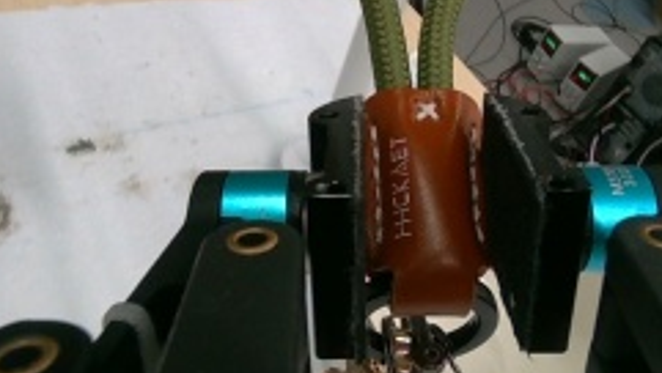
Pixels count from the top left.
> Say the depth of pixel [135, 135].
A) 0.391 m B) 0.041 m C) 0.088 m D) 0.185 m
A)
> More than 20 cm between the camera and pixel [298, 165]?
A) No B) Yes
B)
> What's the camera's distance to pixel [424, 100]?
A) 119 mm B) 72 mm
A)
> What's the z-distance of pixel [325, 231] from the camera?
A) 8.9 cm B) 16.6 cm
A)
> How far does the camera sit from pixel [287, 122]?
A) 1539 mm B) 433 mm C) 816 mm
B)
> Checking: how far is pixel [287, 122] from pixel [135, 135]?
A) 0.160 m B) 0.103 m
B)
